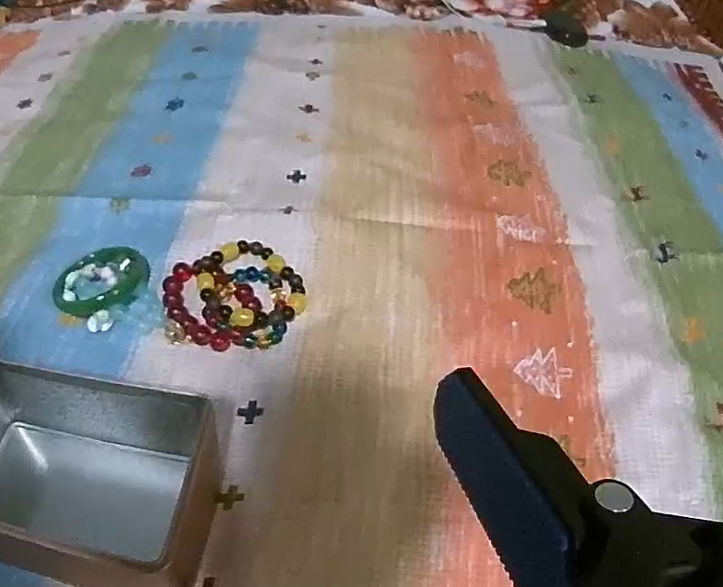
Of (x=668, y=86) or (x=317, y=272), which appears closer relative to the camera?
(x=317, y=272)

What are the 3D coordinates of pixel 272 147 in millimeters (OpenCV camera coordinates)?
(-79, -132, 505)

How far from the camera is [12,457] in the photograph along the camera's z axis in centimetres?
28.1

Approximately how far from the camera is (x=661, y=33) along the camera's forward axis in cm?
75.0

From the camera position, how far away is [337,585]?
263mm

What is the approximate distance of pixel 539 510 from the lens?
3.23 inches

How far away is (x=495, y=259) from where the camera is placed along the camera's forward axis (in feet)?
1.403

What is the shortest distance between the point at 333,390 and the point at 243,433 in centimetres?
5.9

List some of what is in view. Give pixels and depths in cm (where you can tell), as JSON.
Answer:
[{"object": "green bangle", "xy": [101, 280]}, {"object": "open metal tin", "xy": [94, 479], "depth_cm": 28.4}]

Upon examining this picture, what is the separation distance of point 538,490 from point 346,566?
8.54 inches

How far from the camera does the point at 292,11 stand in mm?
743

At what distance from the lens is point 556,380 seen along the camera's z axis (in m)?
0.361

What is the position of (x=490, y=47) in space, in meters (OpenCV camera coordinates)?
(0.179, -0.304, 0.680)

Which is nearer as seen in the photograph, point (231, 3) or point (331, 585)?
point (331, 585)

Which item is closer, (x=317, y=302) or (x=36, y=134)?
(x=317, y=302)

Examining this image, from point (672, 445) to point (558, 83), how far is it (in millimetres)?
458

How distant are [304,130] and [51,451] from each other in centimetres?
36.4

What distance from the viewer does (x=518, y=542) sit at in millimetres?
87
